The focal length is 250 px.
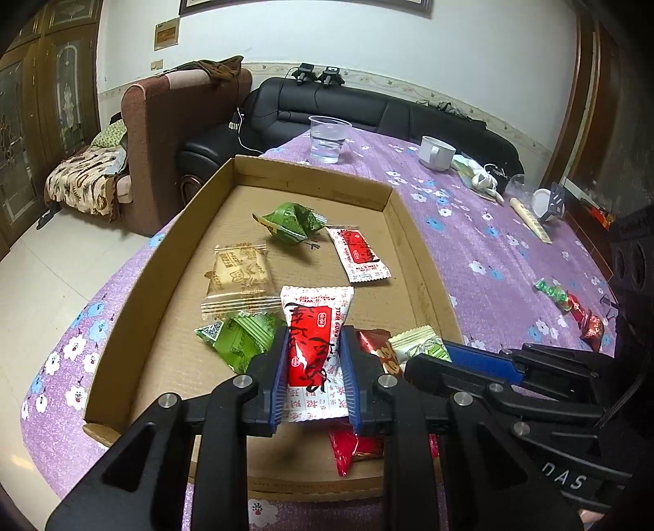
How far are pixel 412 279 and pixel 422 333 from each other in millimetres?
100

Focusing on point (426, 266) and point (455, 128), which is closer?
point (426, 266)

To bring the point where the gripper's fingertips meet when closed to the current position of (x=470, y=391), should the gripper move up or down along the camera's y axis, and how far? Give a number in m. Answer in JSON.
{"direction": "down", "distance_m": 0.018}

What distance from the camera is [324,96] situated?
1.266m

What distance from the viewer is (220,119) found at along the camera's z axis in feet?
4.140

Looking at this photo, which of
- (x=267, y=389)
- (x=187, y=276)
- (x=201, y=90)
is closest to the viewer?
(x=267, y=389)

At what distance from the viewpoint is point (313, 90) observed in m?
1.270

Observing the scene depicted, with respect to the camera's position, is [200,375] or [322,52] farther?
[322,52]

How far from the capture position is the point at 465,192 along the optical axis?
0.429 m

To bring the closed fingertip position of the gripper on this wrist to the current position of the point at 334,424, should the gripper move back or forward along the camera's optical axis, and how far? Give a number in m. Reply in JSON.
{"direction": "back", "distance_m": 0.019}

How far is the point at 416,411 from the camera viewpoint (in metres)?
0.062

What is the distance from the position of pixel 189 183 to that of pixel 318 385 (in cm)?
136.5

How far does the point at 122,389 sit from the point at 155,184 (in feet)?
4.237

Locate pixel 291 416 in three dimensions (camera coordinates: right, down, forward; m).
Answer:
(-0.010, 0.062, 0.092)

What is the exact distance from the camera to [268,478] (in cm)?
9.6

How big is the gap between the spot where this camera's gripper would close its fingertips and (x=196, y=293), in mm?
99

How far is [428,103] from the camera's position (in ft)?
4.281

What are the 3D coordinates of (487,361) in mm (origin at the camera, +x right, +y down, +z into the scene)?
(91, 50, 103)

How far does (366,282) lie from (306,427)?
131mm

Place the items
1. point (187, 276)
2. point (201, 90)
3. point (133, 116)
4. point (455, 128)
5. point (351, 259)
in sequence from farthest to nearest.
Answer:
1. point (455, 128)
2. point (201, 90)
3. point (133, 116)
4. point (351, 259)
5. point (187, 276)

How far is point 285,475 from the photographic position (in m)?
0.099

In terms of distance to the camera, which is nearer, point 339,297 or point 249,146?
point 339,297

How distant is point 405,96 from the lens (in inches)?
52.08

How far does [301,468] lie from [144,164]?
1.334m

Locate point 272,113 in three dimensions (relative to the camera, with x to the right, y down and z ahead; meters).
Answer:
(-0.259, -0.961, 1.350)

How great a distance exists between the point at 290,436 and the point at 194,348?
0.081m

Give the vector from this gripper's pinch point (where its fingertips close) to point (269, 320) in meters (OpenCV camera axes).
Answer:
(-0.024, -0.006, 0.001)
